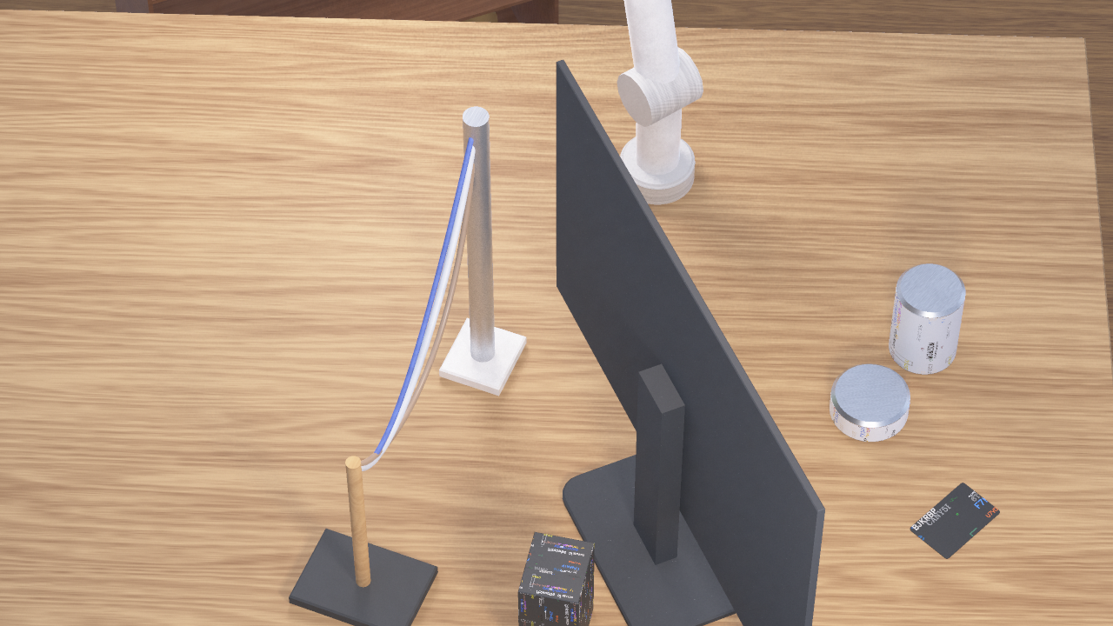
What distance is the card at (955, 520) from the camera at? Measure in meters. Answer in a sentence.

It's 3.47m away.

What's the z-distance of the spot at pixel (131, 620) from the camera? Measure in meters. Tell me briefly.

Depth: 3.40m.

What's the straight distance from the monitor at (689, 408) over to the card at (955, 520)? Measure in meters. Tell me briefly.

~0.41m

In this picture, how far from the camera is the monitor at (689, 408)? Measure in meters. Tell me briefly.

About 3.21m from the camera.

